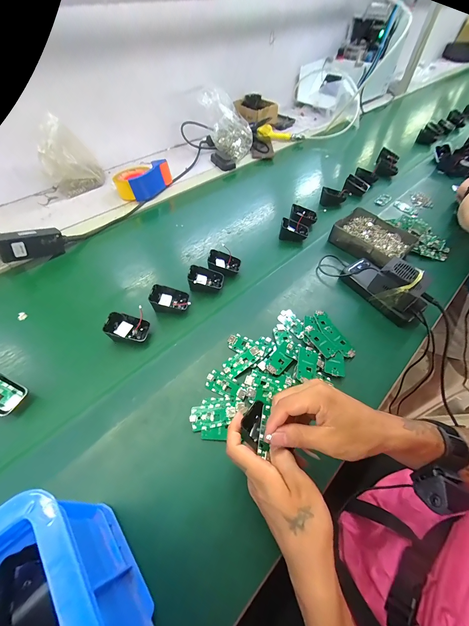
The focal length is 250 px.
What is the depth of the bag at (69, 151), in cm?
69.0
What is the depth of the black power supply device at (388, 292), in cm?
48.3
